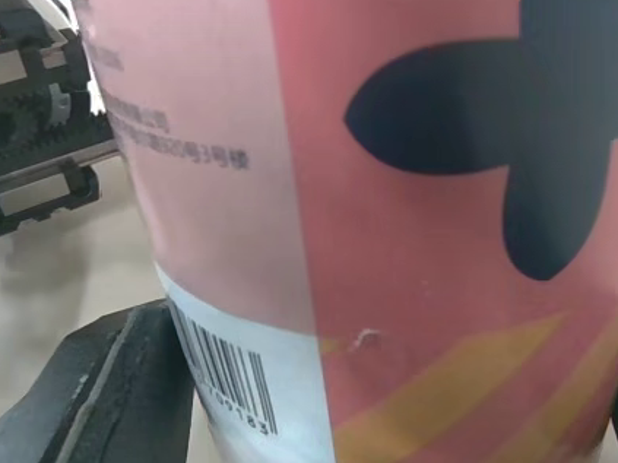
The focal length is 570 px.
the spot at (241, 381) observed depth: 6 cm
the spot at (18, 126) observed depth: 15 cm
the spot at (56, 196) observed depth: 17 cm
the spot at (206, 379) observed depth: 7 cm
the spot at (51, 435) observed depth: 6 cm
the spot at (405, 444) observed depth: 6 cm
